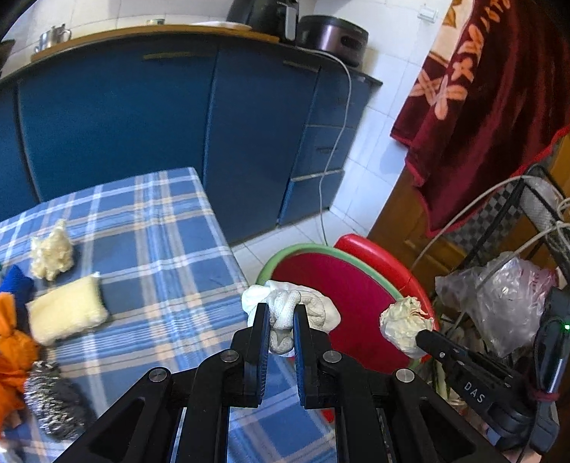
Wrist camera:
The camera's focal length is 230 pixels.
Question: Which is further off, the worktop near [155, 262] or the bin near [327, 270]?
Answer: bin

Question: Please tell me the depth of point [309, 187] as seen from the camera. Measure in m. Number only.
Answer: 1.076

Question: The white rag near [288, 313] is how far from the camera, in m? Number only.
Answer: 0.114

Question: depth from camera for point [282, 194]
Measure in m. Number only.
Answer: 0.989

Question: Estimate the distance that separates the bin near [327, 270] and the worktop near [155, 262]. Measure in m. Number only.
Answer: 0.276

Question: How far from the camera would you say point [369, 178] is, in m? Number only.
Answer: 1.121

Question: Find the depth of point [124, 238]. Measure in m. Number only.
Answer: 0.217

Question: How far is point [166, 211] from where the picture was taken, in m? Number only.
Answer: 0.262

